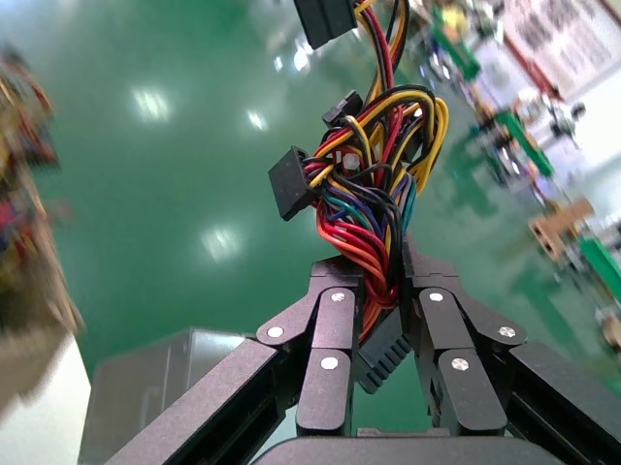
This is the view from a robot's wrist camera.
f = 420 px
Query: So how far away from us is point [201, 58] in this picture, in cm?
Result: ~248.6 centimeters.
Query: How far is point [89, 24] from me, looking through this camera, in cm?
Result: ~203.3 centimeters.
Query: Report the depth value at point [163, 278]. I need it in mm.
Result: ~1525 millimeters.
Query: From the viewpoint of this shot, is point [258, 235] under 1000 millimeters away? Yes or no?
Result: No.
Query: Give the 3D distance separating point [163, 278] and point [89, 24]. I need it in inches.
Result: ~51.9 inches.
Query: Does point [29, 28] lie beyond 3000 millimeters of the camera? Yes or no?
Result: No.
